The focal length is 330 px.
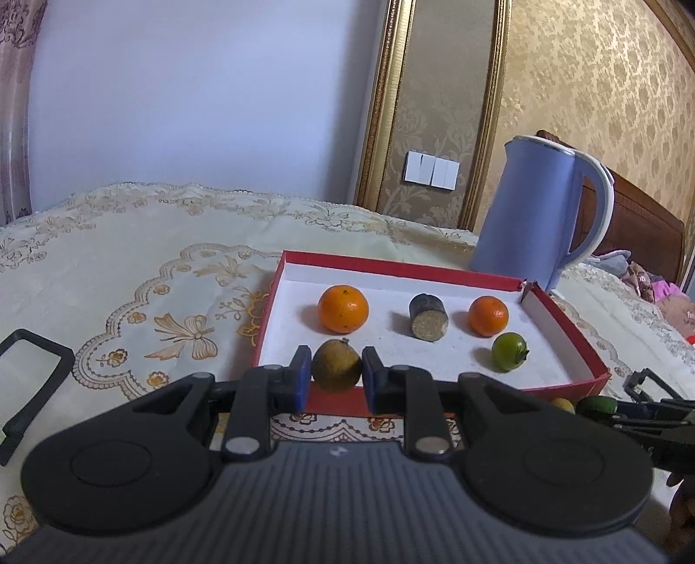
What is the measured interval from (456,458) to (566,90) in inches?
55.75

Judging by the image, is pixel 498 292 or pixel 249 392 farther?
pixel 498 292

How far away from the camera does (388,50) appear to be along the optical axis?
0.728 metres

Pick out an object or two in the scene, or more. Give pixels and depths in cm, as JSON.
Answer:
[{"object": "red cardboard tray", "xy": [560, 313], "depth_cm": 31.4}]

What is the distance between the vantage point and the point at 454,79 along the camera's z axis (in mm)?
799

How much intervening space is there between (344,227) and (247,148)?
52.6 centimetres

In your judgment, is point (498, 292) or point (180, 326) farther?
point (498, 292)

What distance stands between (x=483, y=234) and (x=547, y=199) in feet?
0.408

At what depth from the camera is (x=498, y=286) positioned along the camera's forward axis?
0.378 meters

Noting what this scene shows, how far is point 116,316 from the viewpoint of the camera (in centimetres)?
24.3

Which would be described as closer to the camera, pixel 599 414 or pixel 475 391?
pixel 475 391

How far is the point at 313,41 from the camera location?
2.555 feet

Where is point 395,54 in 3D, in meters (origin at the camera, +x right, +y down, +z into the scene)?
(0.158, -0.607, 0.734)

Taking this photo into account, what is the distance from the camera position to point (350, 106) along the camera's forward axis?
0.883 meters

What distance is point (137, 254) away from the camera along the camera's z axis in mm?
355

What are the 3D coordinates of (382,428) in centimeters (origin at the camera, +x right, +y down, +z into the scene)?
(3.0, 10.3, 19.7)

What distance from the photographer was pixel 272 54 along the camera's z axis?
781 millimetres

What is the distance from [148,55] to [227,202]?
2.152 feet
